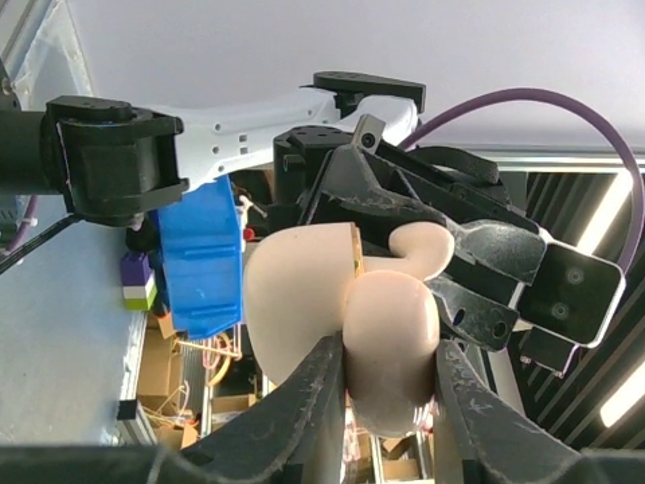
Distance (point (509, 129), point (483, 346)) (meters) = 0.72
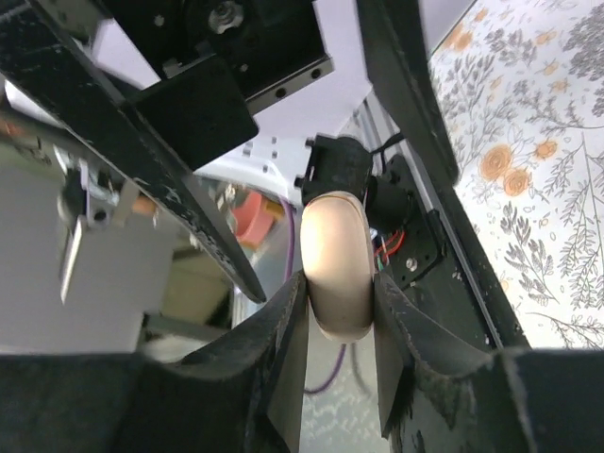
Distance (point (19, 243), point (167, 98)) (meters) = 2.41
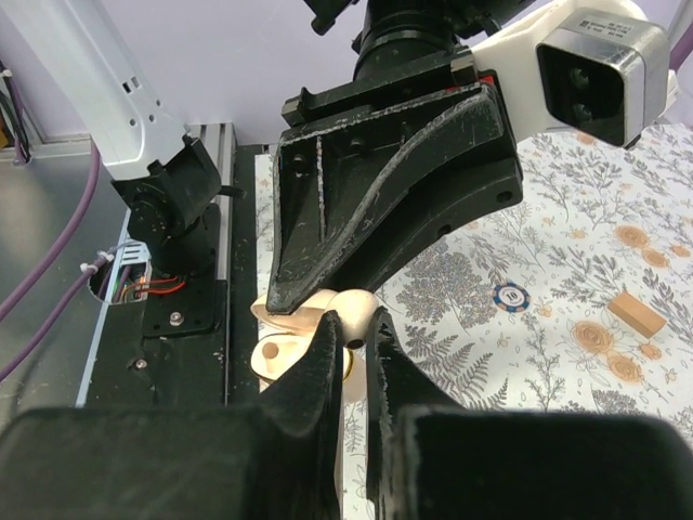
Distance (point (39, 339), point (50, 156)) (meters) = 0.35
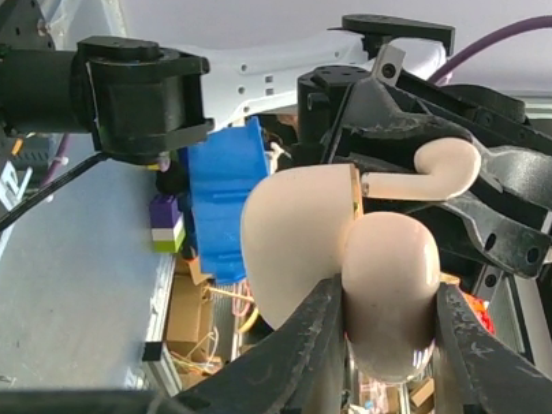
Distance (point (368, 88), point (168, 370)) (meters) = 0.77
